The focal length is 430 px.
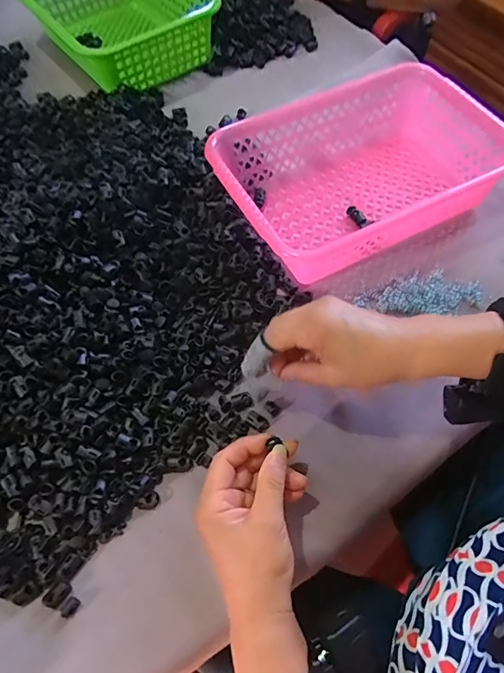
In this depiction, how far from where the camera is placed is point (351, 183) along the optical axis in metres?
0.574

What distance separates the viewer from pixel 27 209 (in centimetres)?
50.0

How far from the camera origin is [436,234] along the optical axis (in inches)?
20.26

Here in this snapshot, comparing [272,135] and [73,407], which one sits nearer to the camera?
[73,407]

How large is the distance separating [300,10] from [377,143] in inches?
13.76

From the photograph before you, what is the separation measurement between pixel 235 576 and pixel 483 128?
54.9 centimetres

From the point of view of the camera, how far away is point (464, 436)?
370 mm

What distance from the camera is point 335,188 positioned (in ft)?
1.875

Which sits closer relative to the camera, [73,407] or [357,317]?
[357,317]

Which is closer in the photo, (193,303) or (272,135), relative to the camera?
(193,303)

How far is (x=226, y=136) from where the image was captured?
524 mm

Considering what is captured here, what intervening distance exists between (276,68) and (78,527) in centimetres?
72.6

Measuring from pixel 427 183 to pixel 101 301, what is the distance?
1.385 feet

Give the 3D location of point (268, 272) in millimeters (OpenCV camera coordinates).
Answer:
(21, -67, 483)

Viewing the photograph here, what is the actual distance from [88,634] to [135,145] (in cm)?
51.9

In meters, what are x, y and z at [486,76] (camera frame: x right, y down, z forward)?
(0.722, -0.781, 1.350)

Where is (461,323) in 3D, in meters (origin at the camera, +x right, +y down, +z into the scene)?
(0.164, -0.010, 0.323)

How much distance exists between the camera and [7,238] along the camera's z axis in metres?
0.476

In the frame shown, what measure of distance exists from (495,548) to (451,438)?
0.099 metres

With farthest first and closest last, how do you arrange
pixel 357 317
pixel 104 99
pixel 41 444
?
pixel 104 99
pixel 41 444
pixel 357 317

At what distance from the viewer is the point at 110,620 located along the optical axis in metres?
0.326

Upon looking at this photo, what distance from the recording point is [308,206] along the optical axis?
555 mm

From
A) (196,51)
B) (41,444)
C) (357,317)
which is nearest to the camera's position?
(357,317)
